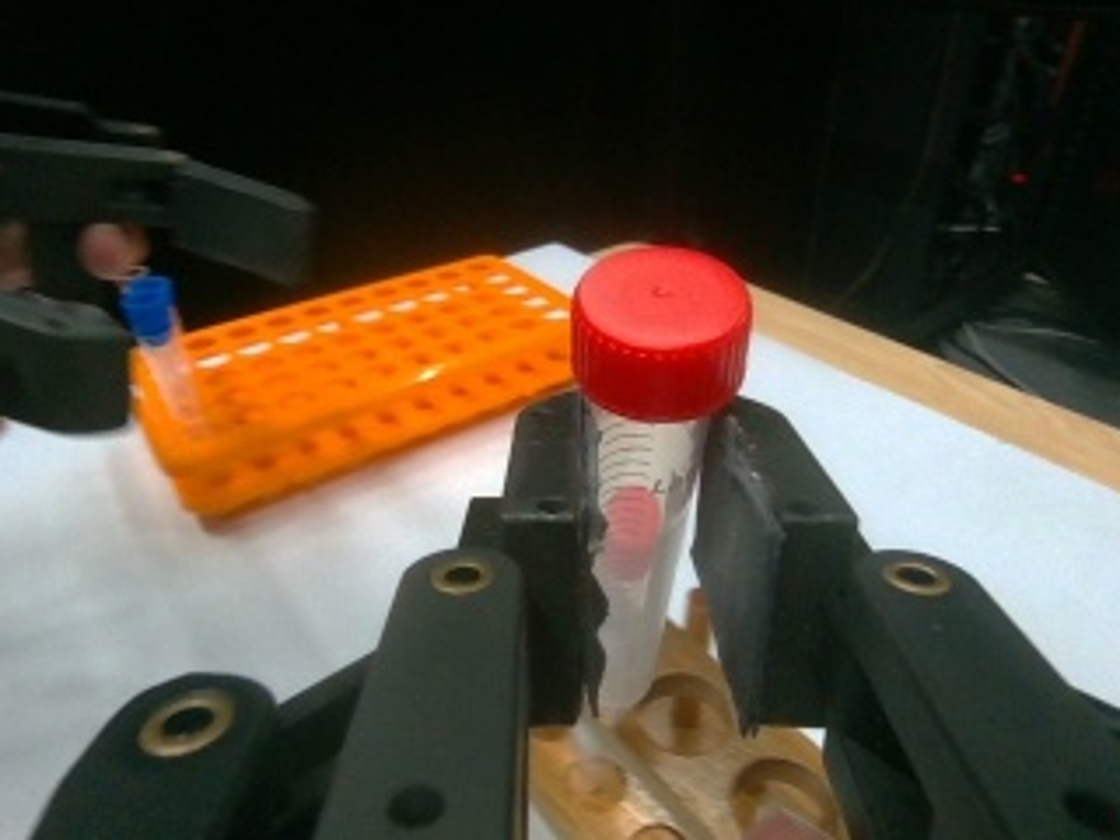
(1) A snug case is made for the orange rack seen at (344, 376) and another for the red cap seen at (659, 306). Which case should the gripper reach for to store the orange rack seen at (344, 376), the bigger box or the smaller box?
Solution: The bigger box.
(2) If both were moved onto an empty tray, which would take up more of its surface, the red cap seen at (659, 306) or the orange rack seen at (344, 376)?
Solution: The orange rack.
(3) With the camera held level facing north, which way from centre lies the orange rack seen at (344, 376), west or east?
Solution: West.
